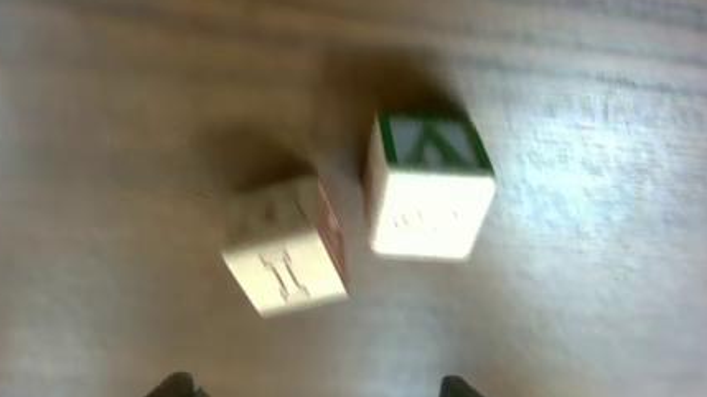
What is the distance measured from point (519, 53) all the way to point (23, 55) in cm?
14.0

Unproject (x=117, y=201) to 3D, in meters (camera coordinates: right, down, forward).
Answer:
(-0.082, 0.001, 0.179)

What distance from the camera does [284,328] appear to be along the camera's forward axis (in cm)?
23.0

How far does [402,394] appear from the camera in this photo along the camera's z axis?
0.881 ft

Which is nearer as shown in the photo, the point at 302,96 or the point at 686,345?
the point at 302,96

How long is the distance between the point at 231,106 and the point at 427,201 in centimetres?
6.5

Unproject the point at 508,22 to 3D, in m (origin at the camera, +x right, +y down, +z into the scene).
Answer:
(0.042, -0.048, 0.148)

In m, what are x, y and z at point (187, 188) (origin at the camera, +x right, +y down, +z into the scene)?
(-0.057, -0.003, 0.178)

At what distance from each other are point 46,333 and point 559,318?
0.732 ft

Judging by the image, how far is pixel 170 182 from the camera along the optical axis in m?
0.176

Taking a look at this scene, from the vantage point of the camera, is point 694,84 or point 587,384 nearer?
point 694,84

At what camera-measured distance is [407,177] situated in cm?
14.2

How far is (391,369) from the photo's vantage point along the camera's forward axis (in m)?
0.254

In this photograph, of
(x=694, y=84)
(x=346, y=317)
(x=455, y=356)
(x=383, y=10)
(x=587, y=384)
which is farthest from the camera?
(x=587, y=384)

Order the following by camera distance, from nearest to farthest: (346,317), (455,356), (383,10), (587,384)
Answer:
(383,10)
(346,317)
(455,356)
(587,384)

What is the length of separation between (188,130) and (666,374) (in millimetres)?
251

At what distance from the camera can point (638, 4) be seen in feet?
0.485

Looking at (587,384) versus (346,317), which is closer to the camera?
(346,317)

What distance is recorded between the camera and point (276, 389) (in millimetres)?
261

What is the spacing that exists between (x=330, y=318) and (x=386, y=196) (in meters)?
0.098

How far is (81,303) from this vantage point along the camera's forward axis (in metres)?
0.213

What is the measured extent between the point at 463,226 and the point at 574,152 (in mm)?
52

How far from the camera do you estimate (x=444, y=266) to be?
8.24 inches
